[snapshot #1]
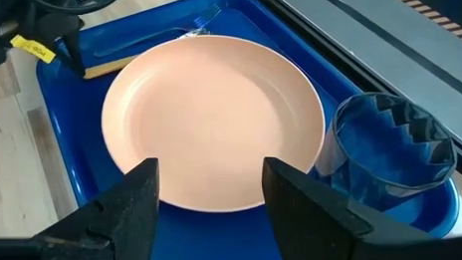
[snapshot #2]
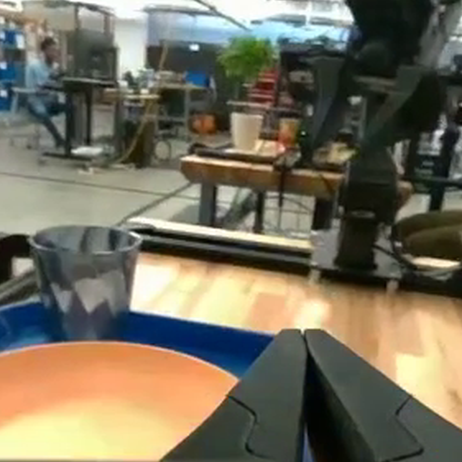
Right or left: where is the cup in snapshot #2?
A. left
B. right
A
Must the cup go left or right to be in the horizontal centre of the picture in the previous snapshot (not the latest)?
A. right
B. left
B
